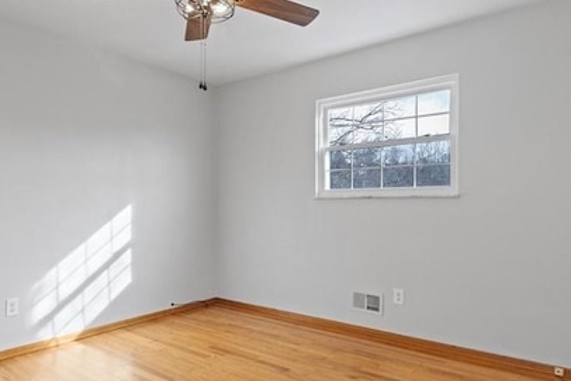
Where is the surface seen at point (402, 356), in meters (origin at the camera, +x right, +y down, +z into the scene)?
(0.86, 1.24, 3.19)

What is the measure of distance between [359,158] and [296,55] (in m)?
1.09

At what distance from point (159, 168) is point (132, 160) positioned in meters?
0.33

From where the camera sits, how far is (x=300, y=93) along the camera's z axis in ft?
13.6

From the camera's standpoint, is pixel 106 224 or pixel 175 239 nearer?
pixel 106 224

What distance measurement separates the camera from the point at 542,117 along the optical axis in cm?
296

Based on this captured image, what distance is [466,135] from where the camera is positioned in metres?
3.25

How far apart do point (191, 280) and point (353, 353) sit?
1983 millimetres

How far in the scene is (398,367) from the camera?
116 inches

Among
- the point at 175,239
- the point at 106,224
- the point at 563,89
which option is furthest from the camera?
the point at 175,239

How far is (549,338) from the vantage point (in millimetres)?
2880

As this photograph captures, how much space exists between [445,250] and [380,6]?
1.83 meters

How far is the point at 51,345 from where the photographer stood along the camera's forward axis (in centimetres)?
311

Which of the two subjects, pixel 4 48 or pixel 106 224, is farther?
pixel 106 224

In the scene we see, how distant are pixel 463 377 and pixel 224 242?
2.68 metres

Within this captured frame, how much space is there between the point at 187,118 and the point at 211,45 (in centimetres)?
110

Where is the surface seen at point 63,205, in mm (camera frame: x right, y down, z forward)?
(-1823, 127, 3278)

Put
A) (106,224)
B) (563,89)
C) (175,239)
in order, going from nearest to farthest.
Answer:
1. (563,89)
2. (106,224)
3. (175,239)

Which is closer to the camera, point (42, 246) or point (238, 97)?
point (42, 246)

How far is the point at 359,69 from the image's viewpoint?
3.78 m

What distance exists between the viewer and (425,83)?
3437mm

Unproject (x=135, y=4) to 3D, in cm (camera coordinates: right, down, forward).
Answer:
(-102, -126, 280)

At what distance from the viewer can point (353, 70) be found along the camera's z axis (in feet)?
12.5
